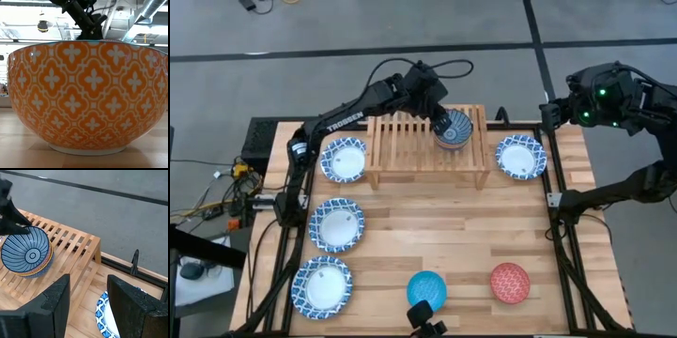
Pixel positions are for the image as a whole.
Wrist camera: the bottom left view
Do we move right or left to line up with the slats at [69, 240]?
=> From what I can see, left.
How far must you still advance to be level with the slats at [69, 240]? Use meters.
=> Estimated 0.356 meters.
